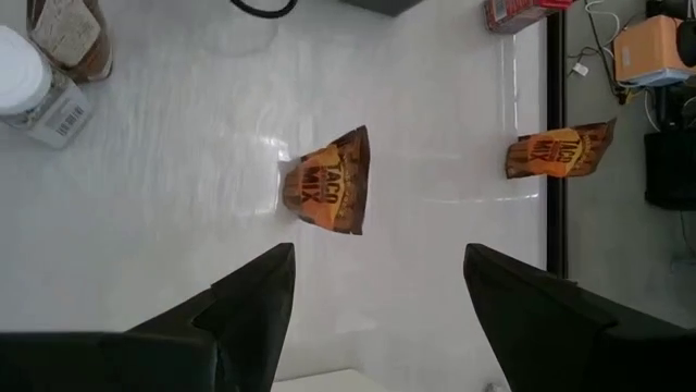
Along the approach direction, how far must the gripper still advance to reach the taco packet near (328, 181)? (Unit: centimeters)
About 18.2 centimeters
